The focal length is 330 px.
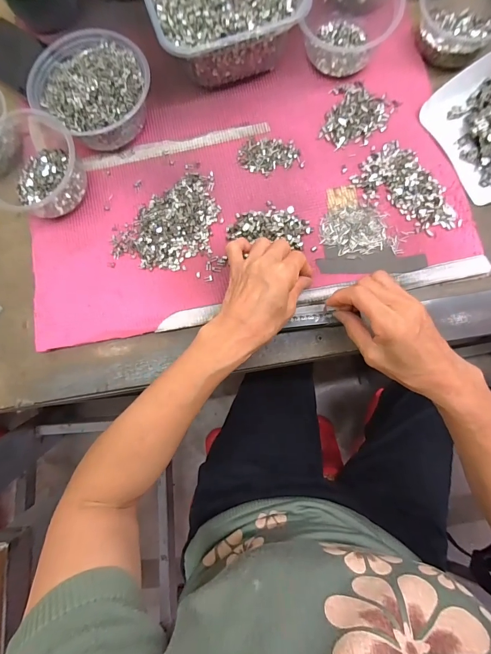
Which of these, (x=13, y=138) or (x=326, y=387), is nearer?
(x=13, y=138)

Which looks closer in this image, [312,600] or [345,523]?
[312,600]

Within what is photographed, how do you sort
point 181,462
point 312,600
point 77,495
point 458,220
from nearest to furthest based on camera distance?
point 312,600
point 77,495
point 458,220
point 181,462

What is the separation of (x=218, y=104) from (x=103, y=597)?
52.0 cm

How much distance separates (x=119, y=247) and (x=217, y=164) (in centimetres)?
16.0

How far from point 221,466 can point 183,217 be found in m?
0.390

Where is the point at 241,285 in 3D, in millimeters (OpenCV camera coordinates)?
(-4, -40, 321)

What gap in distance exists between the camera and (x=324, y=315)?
0.358 meters

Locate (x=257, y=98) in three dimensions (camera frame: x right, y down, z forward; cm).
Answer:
(1.6, -29.7, 42.9)

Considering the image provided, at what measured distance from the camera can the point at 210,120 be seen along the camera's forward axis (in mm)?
428

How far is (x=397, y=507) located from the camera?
0.509 metres

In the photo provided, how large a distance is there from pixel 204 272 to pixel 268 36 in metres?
0.271

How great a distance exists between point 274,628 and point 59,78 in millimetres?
566

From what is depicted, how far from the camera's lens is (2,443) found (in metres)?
0.836

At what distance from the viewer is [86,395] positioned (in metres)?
0.383

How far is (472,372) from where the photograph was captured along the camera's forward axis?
0.296 metres

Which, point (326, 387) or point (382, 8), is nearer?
point (382, 8)

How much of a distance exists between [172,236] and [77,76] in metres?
0.204

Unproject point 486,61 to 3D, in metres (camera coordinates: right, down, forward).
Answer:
(0.285, -0.313, 0.390)

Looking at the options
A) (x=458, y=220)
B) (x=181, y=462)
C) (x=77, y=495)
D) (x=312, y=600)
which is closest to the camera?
(x=312, y=600)

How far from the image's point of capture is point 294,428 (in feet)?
1.895

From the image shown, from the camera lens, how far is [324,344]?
0.384 metres

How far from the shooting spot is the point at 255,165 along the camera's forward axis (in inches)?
15.96
